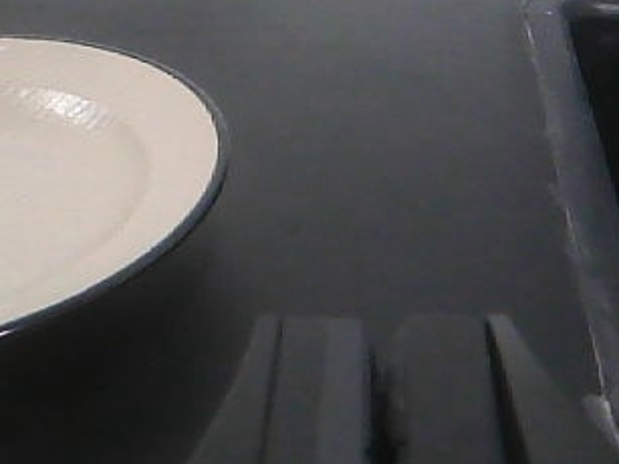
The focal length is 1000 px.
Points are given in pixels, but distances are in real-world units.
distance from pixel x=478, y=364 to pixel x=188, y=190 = 27 cm.
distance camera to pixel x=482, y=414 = 10 cm.
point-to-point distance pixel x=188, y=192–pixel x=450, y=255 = 11 cm.
